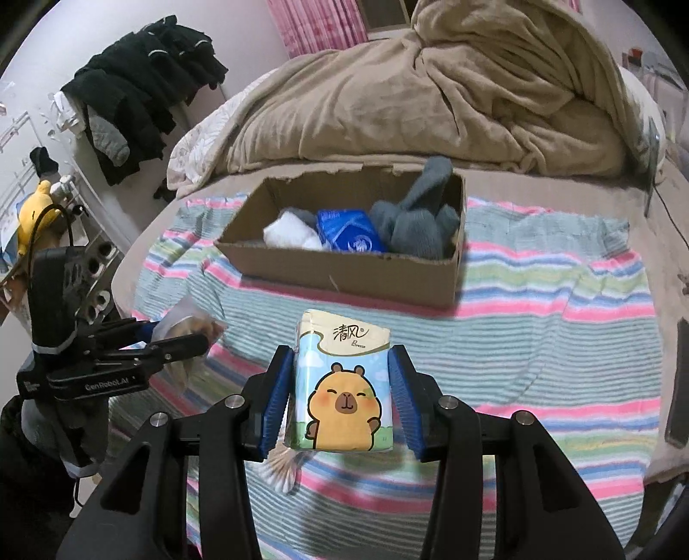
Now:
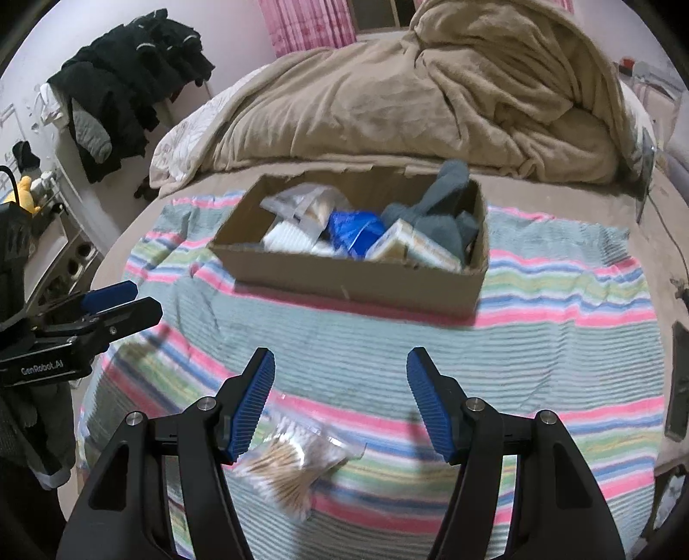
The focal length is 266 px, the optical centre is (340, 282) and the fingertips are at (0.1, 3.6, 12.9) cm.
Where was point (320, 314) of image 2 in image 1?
[312, 305]
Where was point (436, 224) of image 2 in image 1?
[414, 217]
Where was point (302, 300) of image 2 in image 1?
[298, 292]
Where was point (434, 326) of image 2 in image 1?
[415, 316]
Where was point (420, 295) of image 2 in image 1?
[399, 285]
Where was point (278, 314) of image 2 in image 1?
[277, 305]
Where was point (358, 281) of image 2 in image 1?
[344, 273]
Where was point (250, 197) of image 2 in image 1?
[255, 198]
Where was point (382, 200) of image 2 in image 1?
[371, 198]
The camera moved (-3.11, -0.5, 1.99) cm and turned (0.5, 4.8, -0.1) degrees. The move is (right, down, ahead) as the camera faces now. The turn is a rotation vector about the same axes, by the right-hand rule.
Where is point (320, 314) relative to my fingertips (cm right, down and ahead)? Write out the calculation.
In image 1: (312, 305)
Lens distortion: small
Corrected for the turn = (312, 305) rotated by (-0.5, -4.8, 0.1) degrees = (289, 308)
Disparity in x = 289 - 320 = -31 px
Pixels from centre = 289 - 340 = -51 px
Depth = (focal length * move right - pixels from centre * move ahead) / disparity = (266 * (-3.11) - (-51) * 1.99) / (-31) = (-827.26 - (-101.49)) / (-31) = -725.77 / (-31) = 23.4 cm
Right of the camera = (x - centre x) * depth / focal length = (320 - 340) * 23.4 / 266 = -1.8 cm
Down from the camera = (y - centre y) * depth / focal length = (314 - 282) * 23.4 / 266 = 2.8 cm
Offset = (right, down, depth) - fingertips = (-1.8, 2.8, 23.4) - (0.1, 3.6, 12.9) = (-1.9, -0.8, 10.5) cm
If I closed now, would that point be between the fingertips? no
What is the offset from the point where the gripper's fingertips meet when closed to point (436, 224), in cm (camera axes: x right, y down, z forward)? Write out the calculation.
In image 1: (414, 217)
Lens distortion: small
Corrected for the turn = (414, 217) rotated by (-0.5, -4.8, 0.1) degrees = (390, 221)
Disparity in x = 390 - 436 = -46 px
Pixels from centre = 390 - 340 = 50 px
Depth = (focal length * move right - pixels from centre * move ahead) / disparity = (266 * (-3.11) - 50 * 1.99) / (-46) = (-827.26 - 99.5) / (-46) = -926.76 / (-46) = 20.1 cm
Right of the camera ~ 7.7 cm
Down from the camera ~ -4.7 cm
Offset = (right, down, depth) - fingertips = (7.7, -4.7, 20.1) - (0.1, 3.6, 12.9) = (7.6, -8.3, 7.2) cm
If I closed now, would that point be between the fingertips? no
